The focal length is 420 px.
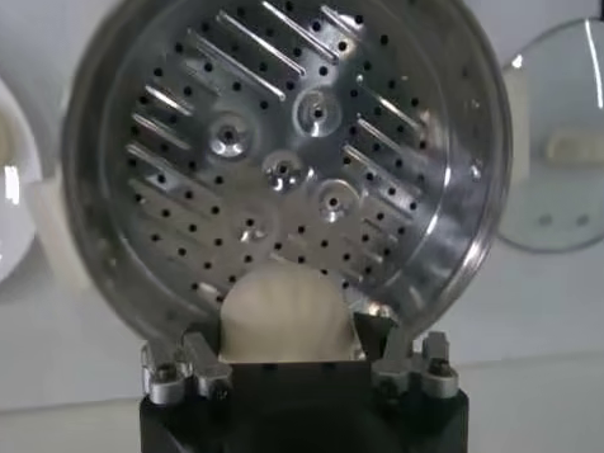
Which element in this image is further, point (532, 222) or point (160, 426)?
point (532, 222)

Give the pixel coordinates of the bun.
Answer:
(287, 316)

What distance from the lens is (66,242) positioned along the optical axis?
0.28 m

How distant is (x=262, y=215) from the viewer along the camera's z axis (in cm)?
34.4

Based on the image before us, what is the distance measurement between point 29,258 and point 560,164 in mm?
636

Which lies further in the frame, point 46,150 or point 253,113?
point 46,150

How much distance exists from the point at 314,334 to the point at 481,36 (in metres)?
0.21

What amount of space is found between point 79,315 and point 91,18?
33.0cm

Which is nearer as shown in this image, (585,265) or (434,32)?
(434,32)

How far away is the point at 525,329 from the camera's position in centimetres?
60.6

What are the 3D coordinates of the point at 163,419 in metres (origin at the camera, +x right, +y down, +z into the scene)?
(-0.046, 0.063, 0.134)

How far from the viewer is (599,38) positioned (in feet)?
1.62

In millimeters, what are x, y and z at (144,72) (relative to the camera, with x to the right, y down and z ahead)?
(-113, -110, 297)

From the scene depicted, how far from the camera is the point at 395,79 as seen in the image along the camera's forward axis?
1.086 feet

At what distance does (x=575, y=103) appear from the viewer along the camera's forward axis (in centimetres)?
51.5

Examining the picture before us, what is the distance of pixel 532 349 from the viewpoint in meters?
0.62

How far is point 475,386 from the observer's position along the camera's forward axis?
594mm

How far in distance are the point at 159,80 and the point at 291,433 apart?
0.26 m
